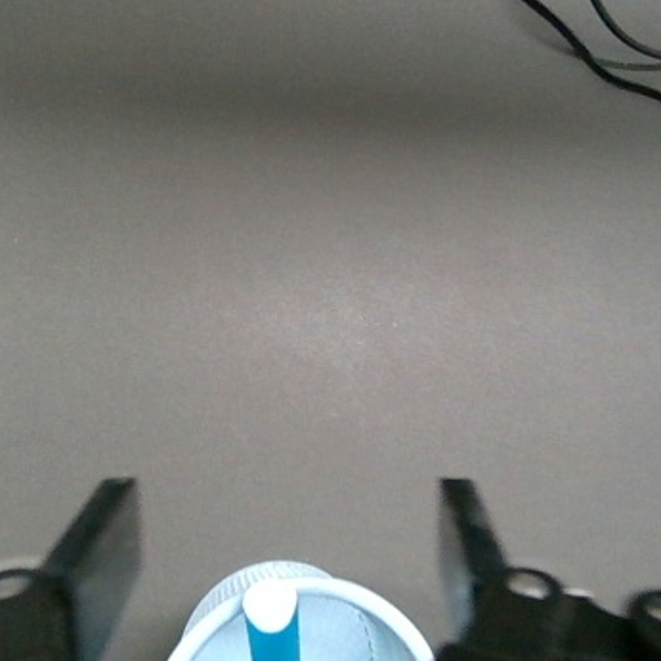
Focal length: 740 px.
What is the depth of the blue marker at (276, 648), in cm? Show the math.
Physical size ≈ 1.3 cm
Opposite edges: (251, 650), (299, 647)
Size in the image = √((299 - 251)² + (650 - 647)²) = 48 px
Distance from the camera = focal length · physical size / size in the image = 740 · 1.3 / 48 = 20.0 cm
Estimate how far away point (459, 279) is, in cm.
36.0
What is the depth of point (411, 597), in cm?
31.3
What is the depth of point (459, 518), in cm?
13.6
